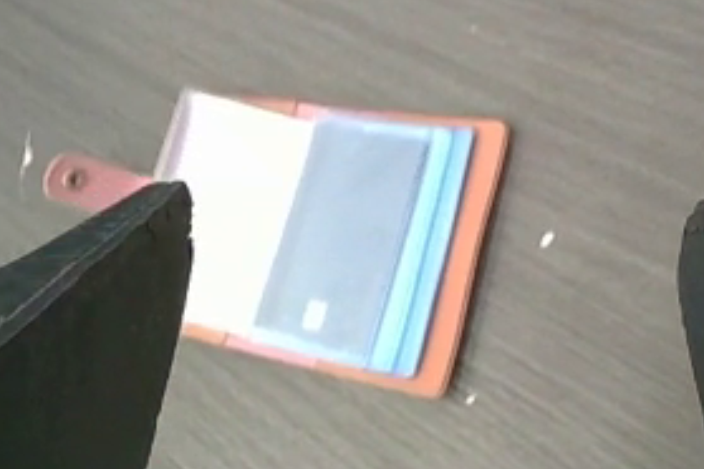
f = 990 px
How long is the grey credit card please?
A: 9 centimeters B: 14 centimeters
=> A: 9 centimeters
